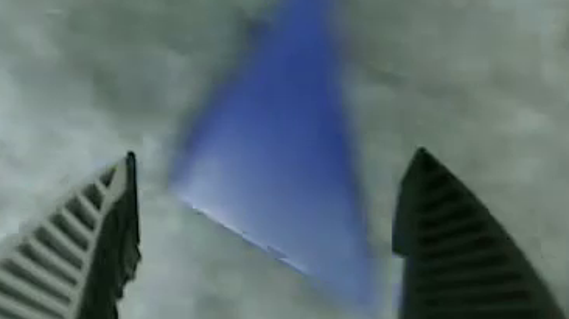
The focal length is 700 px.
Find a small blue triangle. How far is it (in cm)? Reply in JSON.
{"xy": [265, 165], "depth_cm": 12.4}
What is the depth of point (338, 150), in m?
0.12
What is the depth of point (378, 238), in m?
0.14
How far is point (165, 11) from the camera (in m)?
0.13
